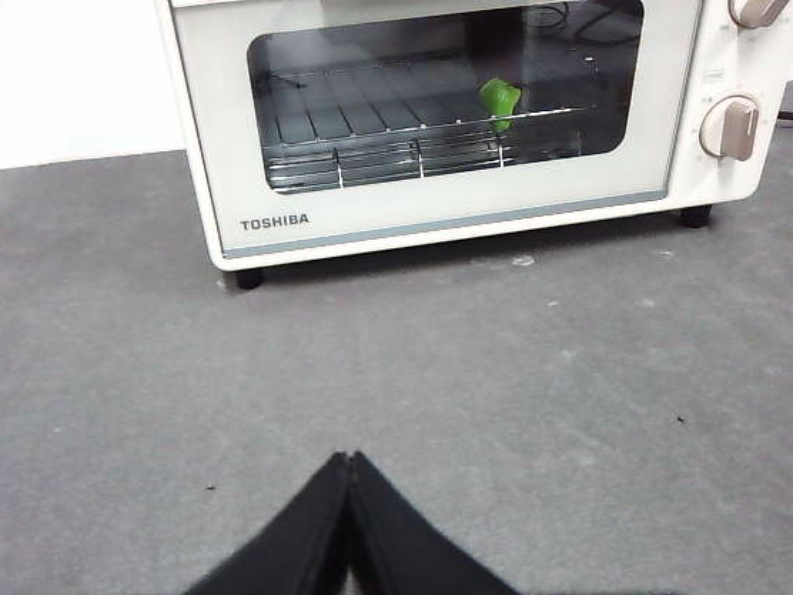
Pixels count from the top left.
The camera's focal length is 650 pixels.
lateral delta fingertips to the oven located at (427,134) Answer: Looks like 4.8 cm to the right.
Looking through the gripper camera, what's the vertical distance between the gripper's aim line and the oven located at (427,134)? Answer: About 5.2 cm up.
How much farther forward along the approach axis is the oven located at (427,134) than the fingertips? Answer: 31.1 cm.
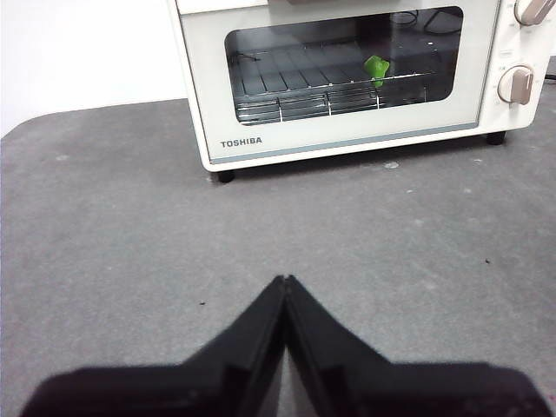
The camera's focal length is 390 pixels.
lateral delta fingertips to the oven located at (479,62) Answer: Looks like 19.2 cm to the right.
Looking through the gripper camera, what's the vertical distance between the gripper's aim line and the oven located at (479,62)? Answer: About 6.9 cm up.
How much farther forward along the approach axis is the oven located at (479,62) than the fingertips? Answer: 31.2 cm.
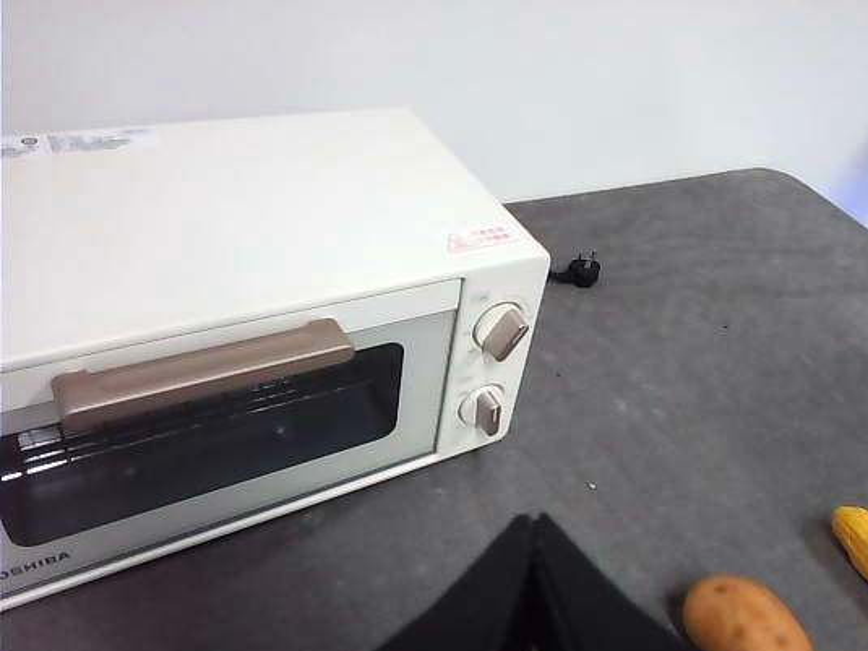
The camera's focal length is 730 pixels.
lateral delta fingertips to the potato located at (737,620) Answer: Looks like 13.1 cm to the right.
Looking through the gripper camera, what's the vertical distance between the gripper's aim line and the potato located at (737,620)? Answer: About 23.4 cm down.
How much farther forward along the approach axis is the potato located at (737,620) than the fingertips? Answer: 28.8 cm.
